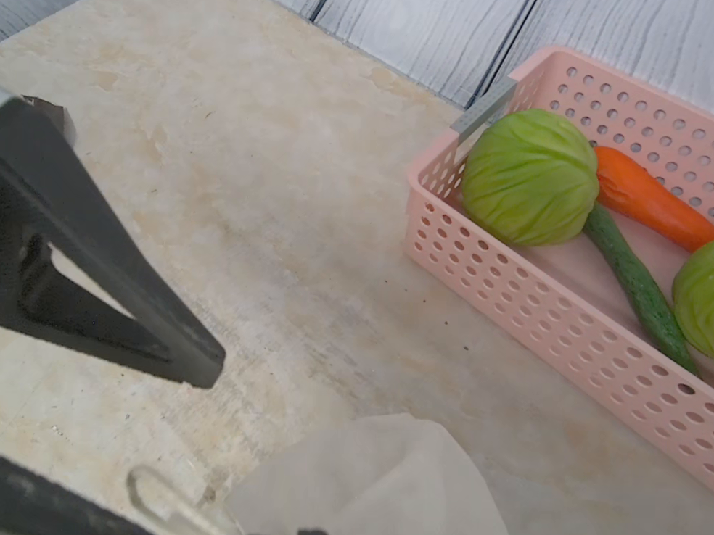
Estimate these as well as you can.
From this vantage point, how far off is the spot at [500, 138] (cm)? It's roughly 37.8 centimeters from the lens.
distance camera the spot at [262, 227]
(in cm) That's 41.2 centimeters.
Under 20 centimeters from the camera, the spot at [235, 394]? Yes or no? no
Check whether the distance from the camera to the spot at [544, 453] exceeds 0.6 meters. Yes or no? no
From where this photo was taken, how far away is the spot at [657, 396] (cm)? Roughly 31.5 centimeters from the viewpoint.
